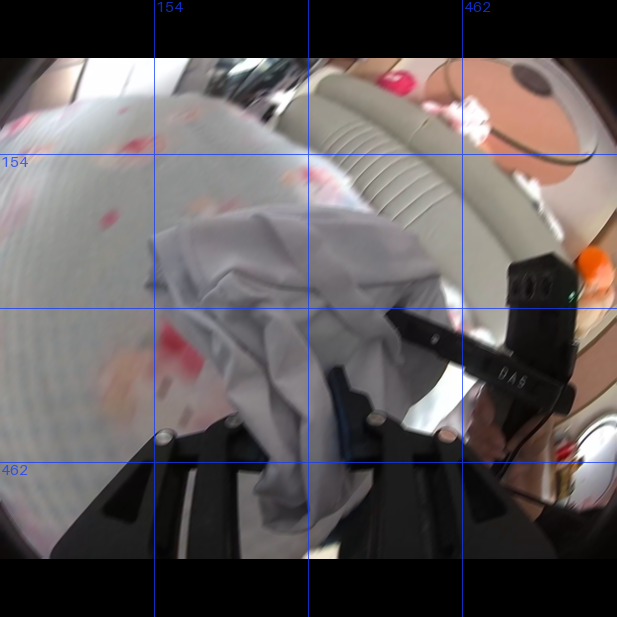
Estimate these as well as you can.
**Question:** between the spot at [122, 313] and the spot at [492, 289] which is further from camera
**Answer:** spot at [492, 289]

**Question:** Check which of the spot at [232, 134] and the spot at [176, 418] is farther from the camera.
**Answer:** spot at [232, 134]

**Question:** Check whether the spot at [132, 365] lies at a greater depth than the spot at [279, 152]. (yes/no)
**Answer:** no

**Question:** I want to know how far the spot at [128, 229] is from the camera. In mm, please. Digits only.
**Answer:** 285

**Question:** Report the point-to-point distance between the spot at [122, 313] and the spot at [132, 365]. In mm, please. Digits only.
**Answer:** 69

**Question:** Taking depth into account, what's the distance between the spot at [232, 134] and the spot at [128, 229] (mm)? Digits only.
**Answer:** 545

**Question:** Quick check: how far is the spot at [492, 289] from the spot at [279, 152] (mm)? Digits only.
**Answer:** 757

